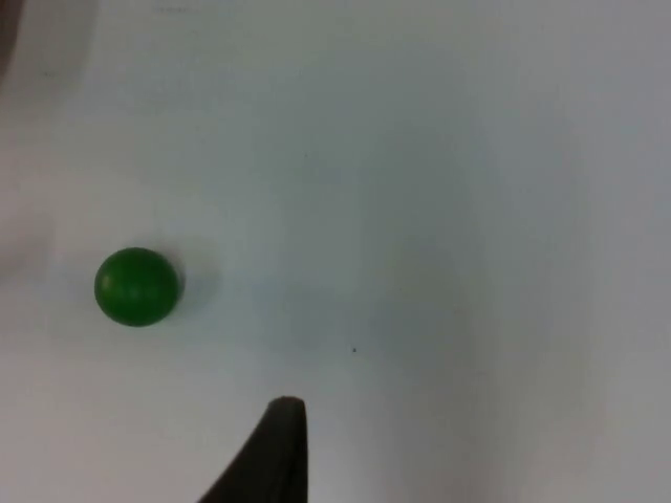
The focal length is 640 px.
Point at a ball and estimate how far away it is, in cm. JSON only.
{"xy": [134, 287], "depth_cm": 34.5}
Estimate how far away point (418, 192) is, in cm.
39.1
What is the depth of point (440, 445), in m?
0.35
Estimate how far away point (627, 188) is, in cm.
38.7
